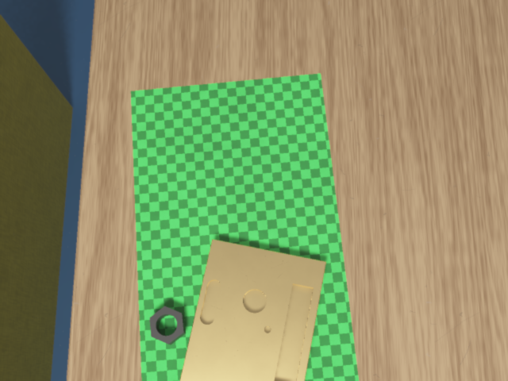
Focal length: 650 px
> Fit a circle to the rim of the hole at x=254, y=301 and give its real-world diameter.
0.023 meters.
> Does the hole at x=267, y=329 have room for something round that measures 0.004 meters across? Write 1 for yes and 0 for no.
1
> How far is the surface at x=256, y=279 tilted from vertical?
90°.
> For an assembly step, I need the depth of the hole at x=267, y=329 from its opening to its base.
0.005 meters.
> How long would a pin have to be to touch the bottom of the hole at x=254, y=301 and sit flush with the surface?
0.007 meters.
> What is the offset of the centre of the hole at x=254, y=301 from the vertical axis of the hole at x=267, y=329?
0.030 meters.
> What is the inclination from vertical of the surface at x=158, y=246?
90°.
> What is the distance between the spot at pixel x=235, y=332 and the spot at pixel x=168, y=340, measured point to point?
0.065 meters.
